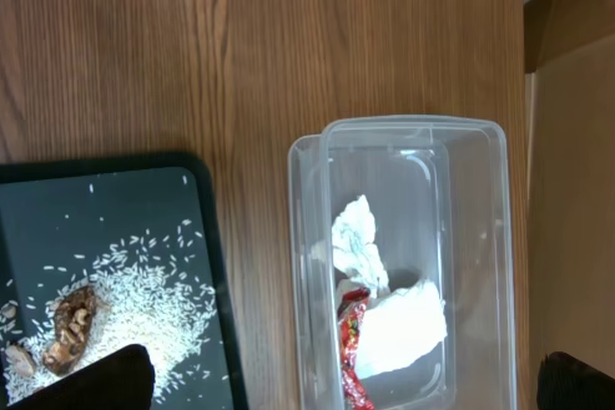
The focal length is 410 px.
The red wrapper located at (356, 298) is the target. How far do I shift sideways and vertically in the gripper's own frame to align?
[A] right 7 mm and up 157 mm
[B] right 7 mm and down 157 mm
[B]
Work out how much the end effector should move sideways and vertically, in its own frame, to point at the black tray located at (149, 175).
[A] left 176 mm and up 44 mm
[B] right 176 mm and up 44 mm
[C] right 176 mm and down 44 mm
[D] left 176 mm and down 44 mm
[D]
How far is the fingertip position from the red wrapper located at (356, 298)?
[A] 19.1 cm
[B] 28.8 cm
[B]
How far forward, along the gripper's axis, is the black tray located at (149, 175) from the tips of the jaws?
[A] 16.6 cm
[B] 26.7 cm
[B]
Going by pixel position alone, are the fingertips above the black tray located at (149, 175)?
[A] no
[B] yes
[A]
